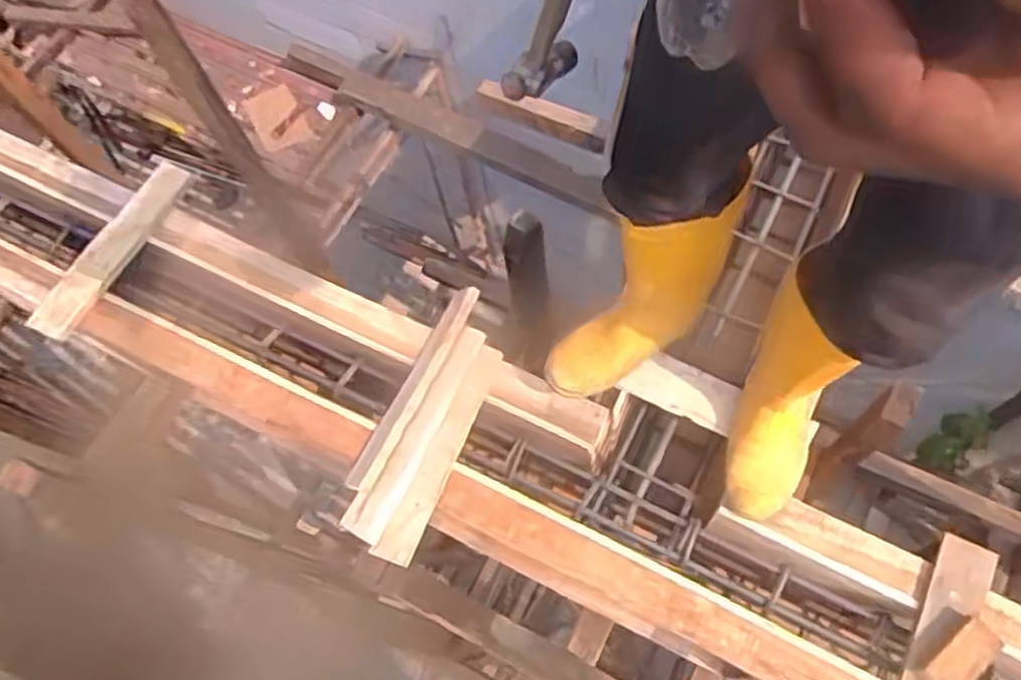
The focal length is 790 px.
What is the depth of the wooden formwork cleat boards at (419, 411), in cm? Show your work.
Edge pixels: (478, 294), (362, 545)
Actual size ≈ 41.0 cm
Size in pixels = √((478 - 362)² + (545 - 294)²) = 277 px
Depth = focal length · actual size / size in pixels = 790 · 41.0 / 277 = 116.9 cm
